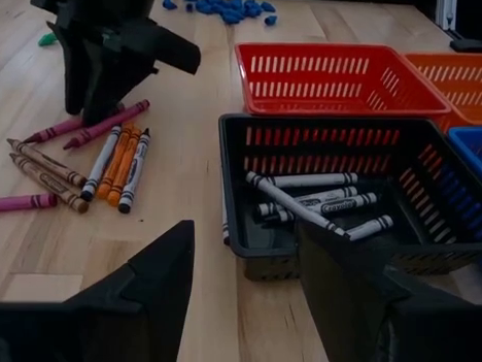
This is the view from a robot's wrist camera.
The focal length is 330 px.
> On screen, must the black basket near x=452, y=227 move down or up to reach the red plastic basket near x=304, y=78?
up
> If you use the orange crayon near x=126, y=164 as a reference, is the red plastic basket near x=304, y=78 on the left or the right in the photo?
right
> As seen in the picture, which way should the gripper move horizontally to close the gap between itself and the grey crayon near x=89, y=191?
left
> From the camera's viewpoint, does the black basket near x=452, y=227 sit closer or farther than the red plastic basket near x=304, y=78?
closer
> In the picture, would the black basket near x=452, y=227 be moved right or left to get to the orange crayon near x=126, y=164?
left
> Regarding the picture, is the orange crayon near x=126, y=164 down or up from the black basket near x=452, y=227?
up
